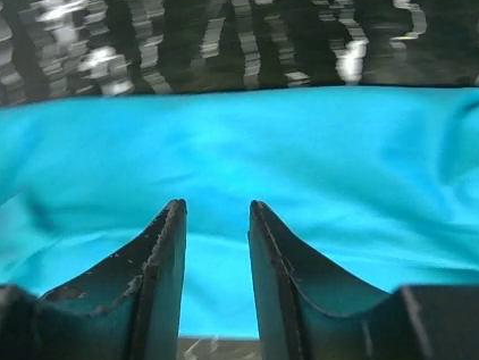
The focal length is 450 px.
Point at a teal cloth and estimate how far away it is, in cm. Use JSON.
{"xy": [417, 185], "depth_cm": 28.3}
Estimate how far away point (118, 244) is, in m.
0.355
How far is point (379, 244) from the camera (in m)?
0.293
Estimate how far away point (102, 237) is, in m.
0.355
